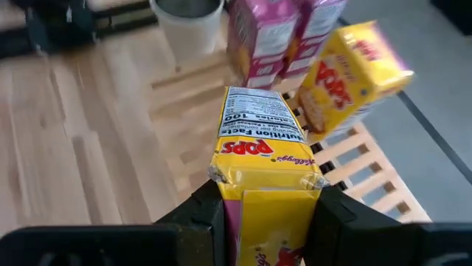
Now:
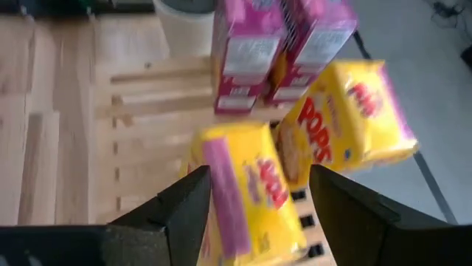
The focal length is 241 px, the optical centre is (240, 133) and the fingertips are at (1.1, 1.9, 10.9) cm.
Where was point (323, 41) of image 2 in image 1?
[323, 15]
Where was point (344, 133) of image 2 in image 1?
[357, 77]
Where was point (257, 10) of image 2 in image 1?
[274, 2]
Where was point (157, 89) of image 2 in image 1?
[191, 86]
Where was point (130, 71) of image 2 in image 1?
[164, 76]
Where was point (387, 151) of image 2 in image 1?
[392, 80]
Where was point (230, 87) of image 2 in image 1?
[257, 68]
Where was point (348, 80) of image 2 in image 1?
[351, 38]
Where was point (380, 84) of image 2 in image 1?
[377, 36]
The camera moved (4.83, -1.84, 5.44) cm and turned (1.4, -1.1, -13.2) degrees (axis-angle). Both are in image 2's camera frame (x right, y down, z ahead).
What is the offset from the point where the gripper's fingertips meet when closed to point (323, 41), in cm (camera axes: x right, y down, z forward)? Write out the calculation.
In image 1: (323, 15)
Lens distortion: small
With the camera's turn undone = (323, 15) rotated by (-1.4, 1.1, 13.2) degrees = (351, 44)
Disparity in x = 351 - 323 = 28 px
Pixels from centre = 351 - 240 = 111 px
Depth = (focal length * move right - pixels from centre * move ahead) / disparity = (241 * 4.83 - 111 * 5.44) / 28 = (1164.03 - 603.84) / 28 = 560.19 / 28 = 20.0 cm
Right of the camera = (x - centre x) * depth / focal length = (323 - 240) * 20.0 / 241 = 6.9 cm
Down from the camera = (y - centre y) * depth / focal length = (41 - 133) * 20.0 / 241 = -7.6 cm
From the fingertips = (right, down, depth) - fingertips = (6.9, -7.6, 20.0) - (1.1, 1.9, 10.9) = (5.8, -9.5, 9.1) cm
If I closed now, would that point be between the fingertips? no
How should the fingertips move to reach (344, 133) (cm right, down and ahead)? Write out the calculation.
In image 1: (357, 77)
Lens distortion: small
With the camera's turn undone = (357, 77) rotated by (-1.4, 1.1, 13.2) degrees = (371, 111)
Disparity in x = 371 - 344 = 27 px
Pixels from centre = 371 - 240 = 131 px
Depth = (focal length * move right - pixels from centre * move ahead) / disparity = (241 * 4.83 - 131 * 5.44) / 27 = (1164.03 - 712.64) / 27 = 451.39 / 27 = 16.7 cm
Right of the camera = (x - centre x) * depth / focal length = (344 - 240) * 16.7 / 241 = 7.2 cm
Down from the camera = (y - centre y) * depth / focal length = (133 - 133) * 16.7 / 241 = 0.0 cm
From the fingertips = (right, down, depth) - fingertips = (7.2, 0.0, 16.7) - (1.1, 1.9, 10.9) = (6.1, -1.9, 5.8) cm
If I closed now, would that point be between the fingertips? no
